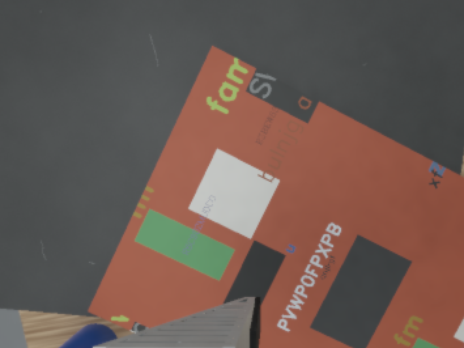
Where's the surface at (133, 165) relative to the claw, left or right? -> Left, as far as I can tell.
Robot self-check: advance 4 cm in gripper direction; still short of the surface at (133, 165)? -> Yes.
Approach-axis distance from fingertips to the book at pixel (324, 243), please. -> 71 mm along the approach axis.
